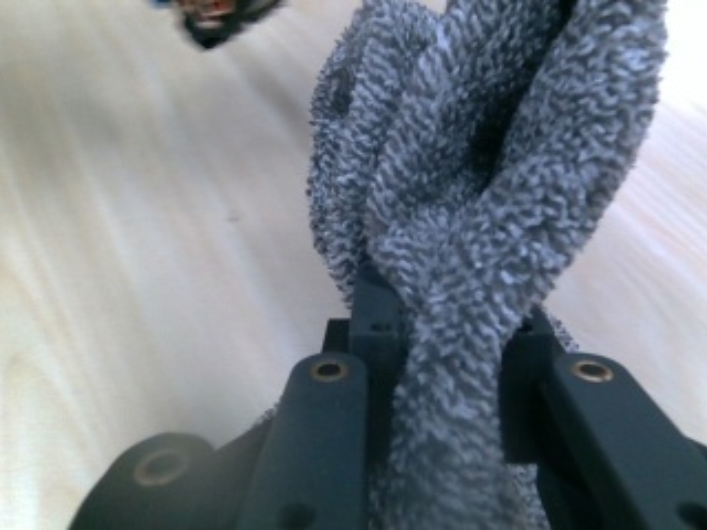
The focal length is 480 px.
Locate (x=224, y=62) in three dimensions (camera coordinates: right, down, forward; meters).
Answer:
(-0.063, -0.100, 0.241)

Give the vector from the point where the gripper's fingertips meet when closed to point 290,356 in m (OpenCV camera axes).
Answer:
(-0.037, 0.023, 0.043)

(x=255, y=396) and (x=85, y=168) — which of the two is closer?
(x=255, y=396)

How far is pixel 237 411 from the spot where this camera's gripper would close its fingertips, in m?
0.072

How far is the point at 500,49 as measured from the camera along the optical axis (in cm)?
7.6

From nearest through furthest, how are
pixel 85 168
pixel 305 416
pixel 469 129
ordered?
pixel 305 416 < pixel 469 129 < pixel 85 168

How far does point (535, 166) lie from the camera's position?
0.233 feet

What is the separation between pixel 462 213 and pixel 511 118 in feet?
0.062

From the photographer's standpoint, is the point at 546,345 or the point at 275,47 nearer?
the point at 546,345

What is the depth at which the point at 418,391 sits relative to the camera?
0.233 ft

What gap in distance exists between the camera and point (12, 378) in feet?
0.502

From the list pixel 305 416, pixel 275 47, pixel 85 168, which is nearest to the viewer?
pixel 305 416

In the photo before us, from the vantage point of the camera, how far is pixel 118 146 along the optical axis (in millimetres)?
209

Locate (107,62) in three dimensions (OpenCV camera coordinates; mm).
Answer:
(-119, -98, 241)

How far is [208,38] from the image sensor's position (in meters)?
0.147

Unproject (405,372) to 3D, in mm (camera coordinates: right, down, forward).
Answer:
(8, 17, 74)

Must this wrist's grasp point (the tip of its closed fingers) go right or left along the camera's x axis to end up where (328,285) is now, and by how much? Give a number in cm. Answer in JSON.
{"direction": "left", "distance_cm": 2.6}

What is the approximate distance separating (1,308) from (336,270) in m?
0.128

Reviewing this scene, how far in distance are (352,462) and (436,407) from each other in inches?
0.77

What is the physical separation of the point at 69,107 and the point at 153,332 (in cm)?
12.8

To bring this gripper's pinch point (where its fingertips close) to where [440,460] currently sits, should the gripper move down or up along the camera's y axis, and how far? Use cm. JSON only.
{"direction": "down", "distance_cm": 2.1}

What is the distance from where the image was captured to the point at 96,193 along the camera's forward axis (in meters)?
0.195

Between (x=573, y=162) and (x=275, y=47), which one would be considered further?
(x=275, y=47)

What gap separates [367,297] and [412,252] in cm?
1.1

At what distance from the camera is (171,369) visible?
15.3cm

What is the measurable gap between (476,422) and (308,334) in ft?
0.316

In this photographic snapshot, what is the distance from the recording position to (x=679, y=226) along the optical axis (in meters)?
0.181
